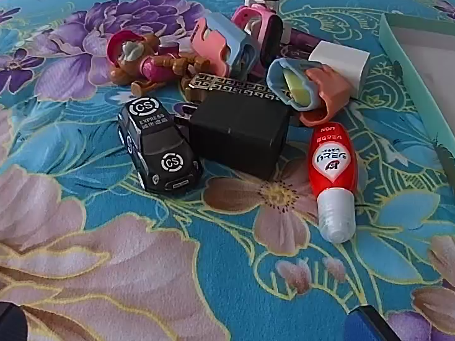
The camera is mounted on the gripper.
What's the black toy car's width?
1.2in
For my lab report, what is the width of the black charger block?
2.1in
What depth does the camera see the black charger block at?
8.0in
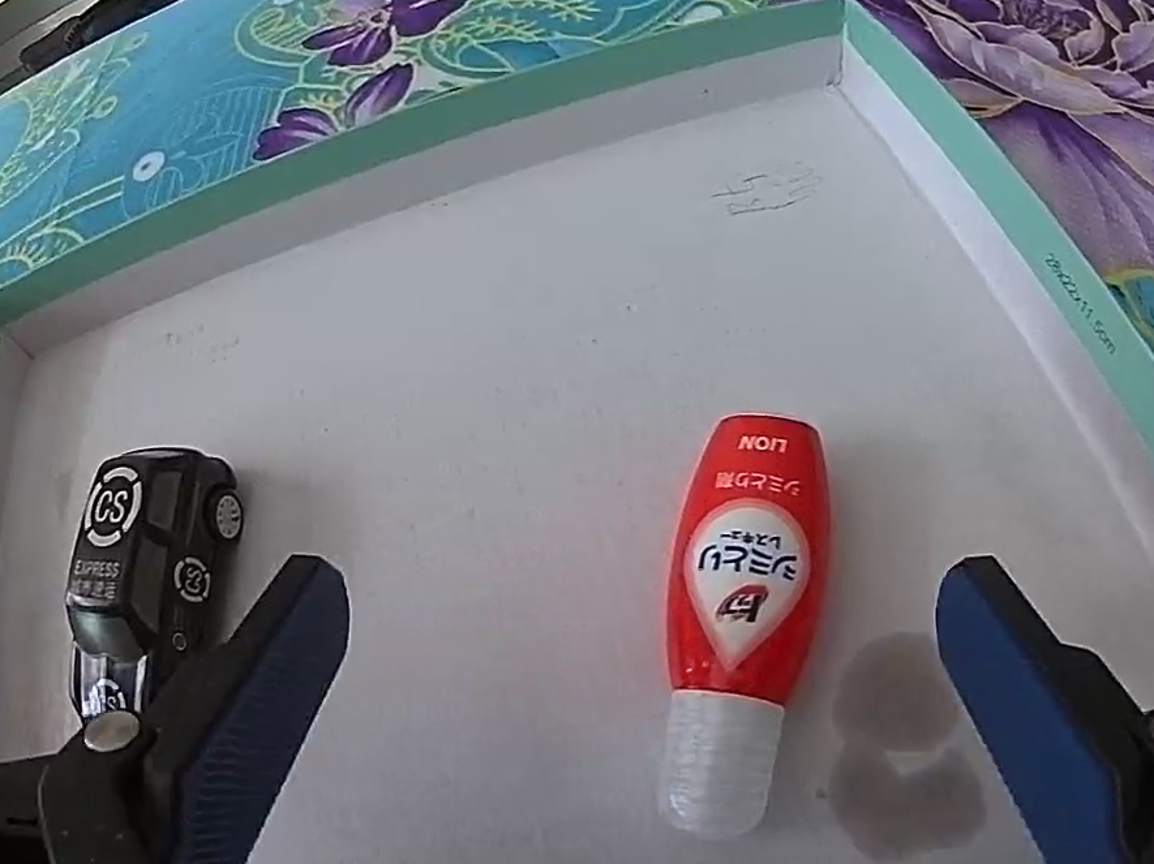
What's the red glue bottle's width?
1.0in
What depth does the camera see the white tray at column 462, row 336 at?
7.7in
